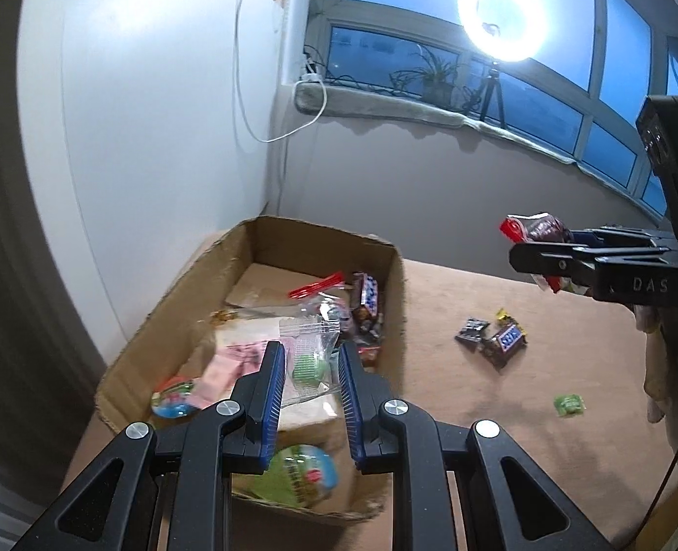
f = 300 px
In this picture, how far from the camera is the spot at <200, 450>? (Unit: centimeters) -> 5.8 cm.
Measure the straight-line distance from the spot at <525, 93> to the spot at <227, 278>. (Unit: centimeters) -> 172.1 cm.
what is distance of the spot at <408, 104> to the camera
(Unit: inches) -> 25.0 in.
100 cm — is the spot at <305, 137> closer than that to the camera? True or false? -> True.
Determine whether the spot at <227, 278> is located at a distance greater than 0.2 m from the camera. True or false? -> True.
